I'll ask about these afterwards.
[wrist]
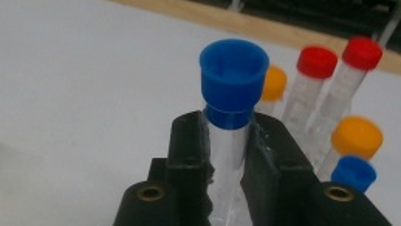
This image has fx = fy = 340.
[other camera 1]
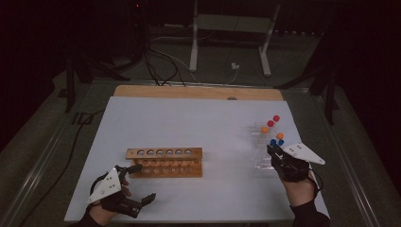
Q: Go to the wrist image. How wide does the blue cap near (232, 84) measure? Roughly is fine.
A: 13 mm.
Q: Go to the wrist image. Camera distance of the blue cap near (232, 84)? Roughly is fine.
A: 67 mm.
